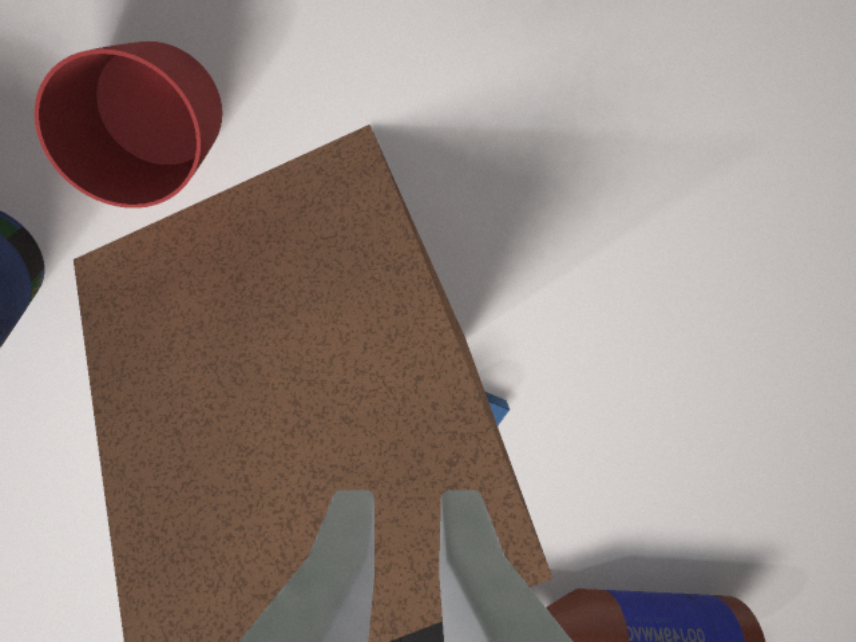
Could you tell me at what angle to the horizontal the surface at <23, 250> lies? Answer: 84 degrees
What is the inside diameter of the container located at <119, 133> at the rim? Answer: 0.046 m
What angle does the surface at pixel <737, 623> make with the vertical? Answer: 13 degrees
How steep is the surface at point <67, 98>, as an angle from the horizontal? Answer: 89 degrees
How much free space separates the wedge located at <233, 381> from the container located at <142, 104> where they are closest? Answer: 0.016 m
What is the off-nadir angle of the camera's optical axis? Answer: 29 degrees
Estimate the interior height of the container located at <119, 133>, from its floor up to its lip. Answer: 0.048 m
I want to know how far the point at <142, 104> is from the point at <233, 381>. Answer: 0.111 m
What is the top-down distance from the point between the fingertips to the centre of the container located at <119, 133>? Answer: 0.102 m
